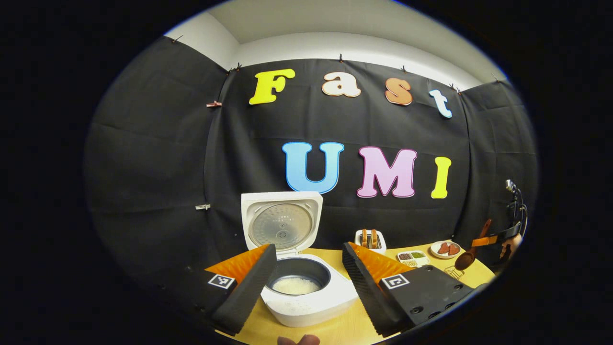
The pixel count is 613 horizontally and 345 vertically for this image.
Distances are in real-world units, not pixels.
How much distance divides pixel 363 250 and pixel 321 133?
753 mm

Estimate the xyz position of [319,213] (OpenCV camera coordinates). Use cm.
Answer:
(3.8, 13.7, 46.4)

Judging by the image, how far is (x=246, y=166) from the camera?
32.54 inches

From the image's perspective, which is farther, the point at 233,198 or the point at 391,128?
the point at 233,198

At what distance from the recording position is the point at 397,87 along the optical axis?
0.713 m

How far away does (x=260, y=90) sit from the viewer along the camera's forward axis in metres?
0.805

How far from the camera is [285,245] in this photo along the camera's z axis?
45.7 centimetres

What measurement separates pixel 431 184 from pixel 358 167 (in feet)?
1.536

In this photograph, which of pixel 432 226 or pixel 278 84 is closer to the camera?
pixel 432 226

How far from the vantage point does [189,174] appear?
686mm

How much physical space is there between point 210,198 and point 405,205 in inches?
45.25

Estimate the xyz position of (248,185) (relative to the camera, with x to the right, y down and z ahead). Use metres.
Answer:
(-0.338, 0.067, 0.833)

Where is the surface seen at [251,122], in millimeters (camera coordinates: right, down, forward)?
(-331, -353, 816)

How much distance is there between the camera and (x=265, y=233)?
412 mm

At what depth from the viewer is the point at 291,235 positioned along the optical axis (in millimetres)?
455

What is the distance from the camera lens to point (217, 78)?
2.454 feet

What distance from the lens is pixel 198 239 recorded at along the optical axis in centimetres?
68.7

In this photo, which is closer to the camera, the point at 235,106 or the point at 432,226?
the point at 432,226

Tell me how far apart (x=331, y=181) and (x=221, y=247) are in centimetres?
88.1

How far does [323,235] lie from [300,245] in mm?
347

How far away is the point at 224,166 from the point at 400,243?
116.5 centimetres
